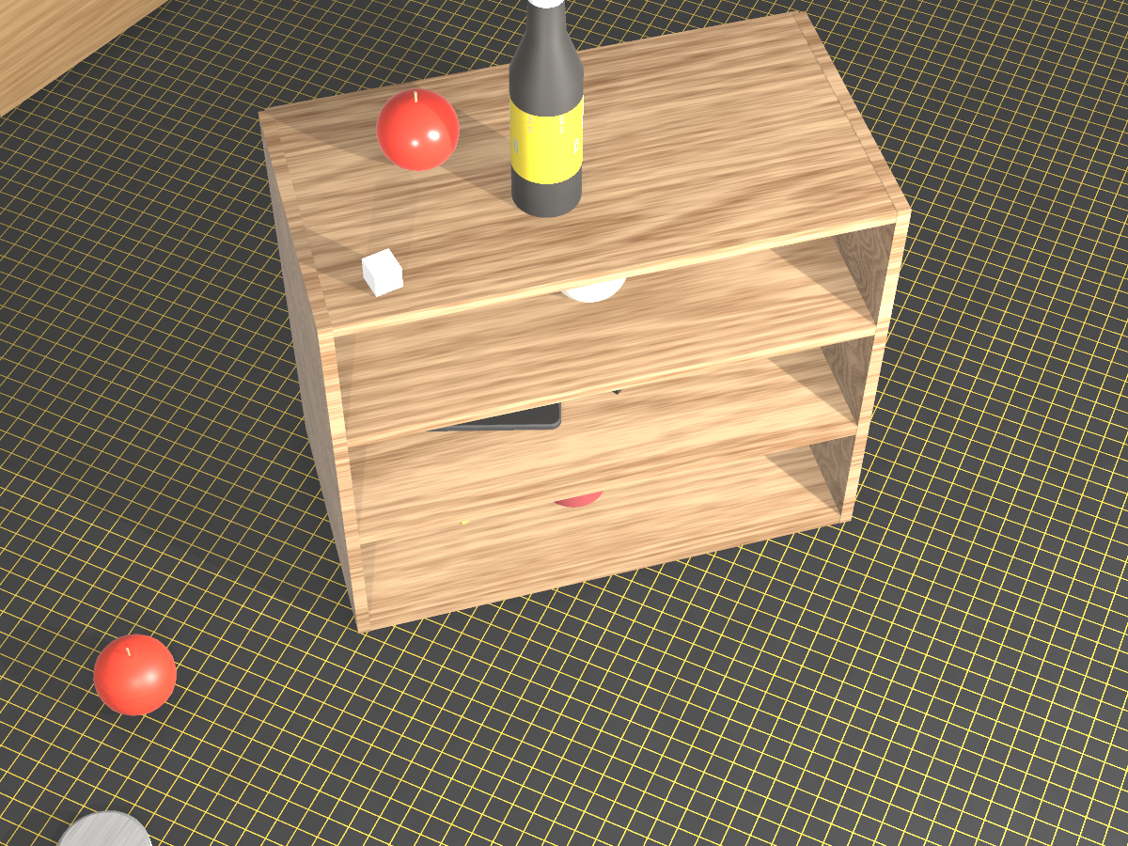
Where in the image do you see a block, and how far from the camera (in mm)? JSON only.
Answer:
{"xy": [382, 273], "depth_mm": 1656}

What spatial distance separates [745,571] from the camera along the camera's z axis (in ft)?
6.723

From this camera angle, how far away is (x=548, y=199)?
1712mm

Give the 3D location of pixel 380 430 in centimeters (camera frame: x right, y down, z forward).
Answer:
(-15.9, 0.7, 177.1)

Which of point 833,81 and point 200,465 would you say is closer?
point 833,81

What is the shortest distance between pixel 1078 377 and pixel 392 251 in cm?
86.6

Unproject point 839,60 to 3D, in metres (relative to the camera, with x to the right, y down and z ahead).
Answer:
(0.340, -0.446, 2.523)

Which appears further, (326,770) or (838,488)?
(838,488)

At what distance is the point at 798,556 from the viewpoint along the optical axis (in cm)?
206.0

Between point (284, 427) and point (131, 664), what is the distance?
359 mm

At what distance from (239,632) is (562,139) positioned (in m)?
0.635

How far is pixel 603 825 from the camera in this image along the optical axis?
1.873 meters

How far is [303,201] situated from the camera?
1.740 m

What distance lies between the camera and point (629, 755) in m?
1.919

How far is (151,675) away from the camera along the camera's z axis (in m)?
1.899

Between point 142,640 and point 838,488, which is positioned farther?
point 838,488

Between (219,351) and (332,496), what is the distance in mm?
355

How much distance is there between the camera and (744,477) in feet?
6.913
